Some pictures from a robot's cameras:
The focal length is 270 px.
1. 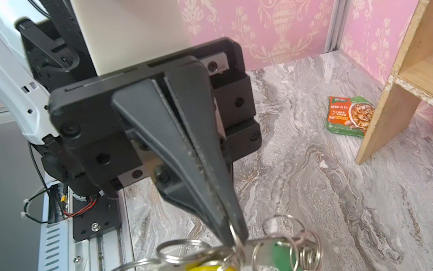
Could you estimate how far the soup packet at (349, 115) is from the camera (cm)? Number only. 62.0
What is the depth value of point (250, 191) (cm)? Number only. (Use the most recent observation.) 52.2
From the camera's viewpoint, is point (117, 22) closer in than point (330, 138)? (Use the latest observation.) Yes
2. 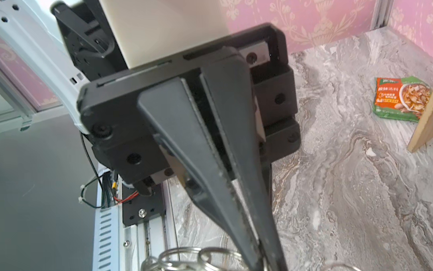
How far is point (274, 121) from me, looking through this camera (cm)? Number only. 15.6
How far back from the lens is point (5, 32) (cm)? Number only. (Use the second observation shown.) 37.1
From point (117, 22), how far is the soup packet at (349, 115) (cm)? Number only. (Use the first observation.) 60.9
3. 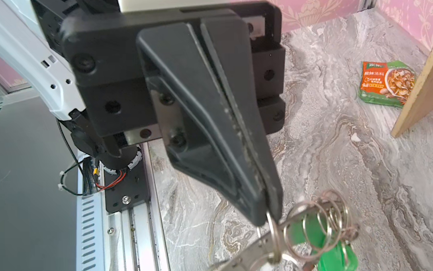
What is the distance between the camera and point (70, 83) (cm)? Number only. 41.3
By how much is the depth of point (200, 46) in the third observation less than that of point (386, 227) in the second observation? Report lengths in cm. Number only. 27.4
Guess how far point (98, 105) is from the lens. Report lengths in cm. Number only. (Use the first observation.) 13.8
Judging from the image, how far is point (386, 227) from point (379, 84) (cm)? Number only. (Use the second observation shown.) 34.0
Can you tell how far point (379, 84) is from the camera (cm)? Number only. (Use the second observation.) 57.8
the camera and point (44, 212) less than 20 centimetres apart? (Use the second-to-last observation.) No
